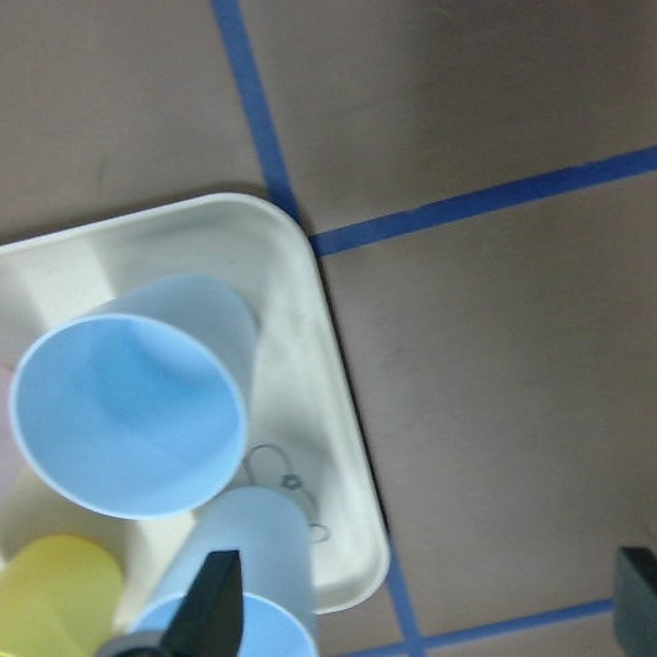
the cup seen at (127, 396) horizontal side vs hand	left
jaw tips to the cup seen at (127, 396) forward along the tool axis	11 cm
